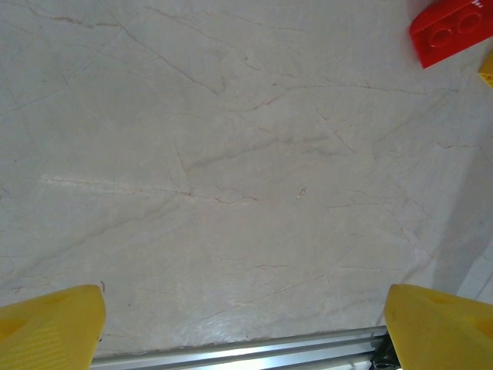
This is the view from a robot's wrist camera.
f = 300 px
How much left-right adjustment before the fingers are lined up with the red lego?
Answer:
Right: 0.137 m
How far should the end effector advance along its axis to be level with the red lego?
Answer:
0.155 m
